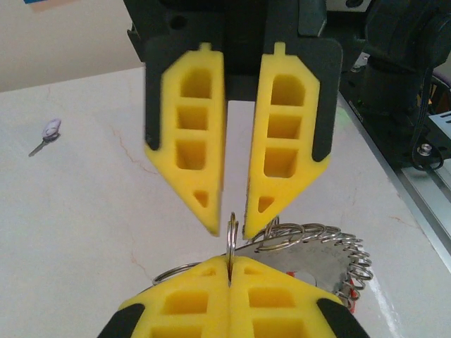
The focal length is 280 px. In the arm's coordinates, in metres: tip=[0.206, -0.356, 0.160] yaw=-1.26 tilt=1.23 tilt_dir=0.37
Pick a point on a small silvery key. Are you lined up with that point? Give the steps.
Small silvery key: pixel (51, 133)
Going straight down, the gripper lands: below the picture
Error right in the picture ≈ -0.303 m
Error up in the picture ≈ 0.301 m
Picture right, in the arm's axes = (cos(yaw), sin(yaw)) = (cos(-1.26), sin(-1.26)) = (0.306, -0.952)
Picture up, in the arm's axes = (-sin(yaw), cos(yaw)) = (0.952, 0.306)
Move = error right × picture right + error up × picture up = -0.303 × (0.306, -0.952) + 0.301 × (0.952, 0.306) = (0.194, 0.381) m
New position = tip + move = (0.206, -0.356) + (0.194, 0.381) = (0.400, 0.025) m
Distance to move = √(0.194² + 0.381²) = 0.428 m
Lined up (within 0.02 m)? 0.428 ≥ 0.02, so no
